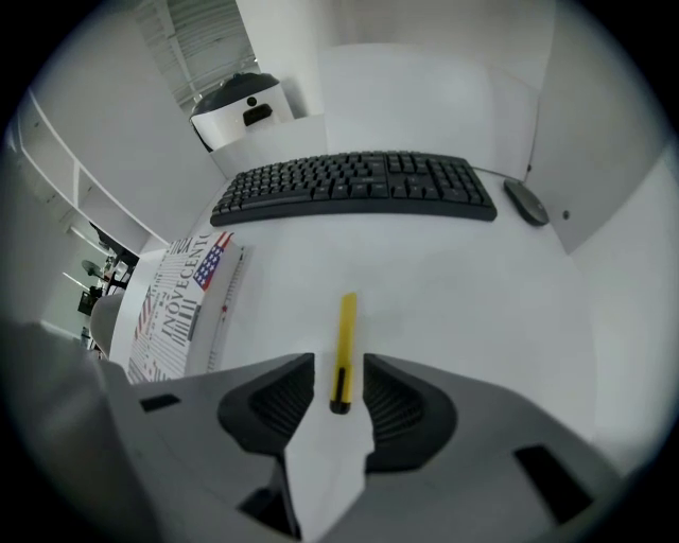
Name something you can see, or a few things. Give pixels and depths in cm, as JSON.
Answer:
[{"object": "utility knife", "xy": [345, 330], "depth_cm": 13.0}, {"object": "counter", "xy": [467, 309], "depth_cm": 12.3}]

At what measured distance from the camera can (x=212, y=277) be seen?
0.141 metres

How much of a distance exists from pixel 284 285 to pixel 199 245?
13.2 cm

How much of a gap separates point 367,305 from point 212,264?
167mm

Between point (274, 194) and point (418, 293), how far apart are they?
0.218 m

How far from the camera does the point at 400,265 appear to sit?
15.2cm

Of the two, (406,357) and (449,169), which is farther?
(449,169)

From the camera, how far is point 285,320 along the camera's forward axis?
0.147m

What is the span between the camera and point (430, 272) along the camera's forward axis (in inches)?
5.68

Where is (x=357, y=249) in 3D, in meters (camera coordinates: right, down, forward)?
(0.018, -0.025, 0.168)

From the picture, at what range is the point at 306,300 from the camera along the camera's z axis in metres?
0.152

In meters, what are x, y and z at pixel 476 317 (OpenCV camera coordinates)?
(0.124, 0.040, 0.117)

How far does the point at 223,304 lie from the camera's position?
0.529ft

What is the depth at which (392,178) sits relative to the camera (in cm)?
18.7

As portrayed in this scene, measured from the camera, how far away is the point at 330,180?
7.59 inches

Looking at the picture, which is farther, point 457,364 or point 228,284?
point 228,284

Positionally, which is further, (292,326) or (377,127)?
(377,127)

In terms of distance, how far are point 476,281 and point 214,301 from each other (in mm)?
273
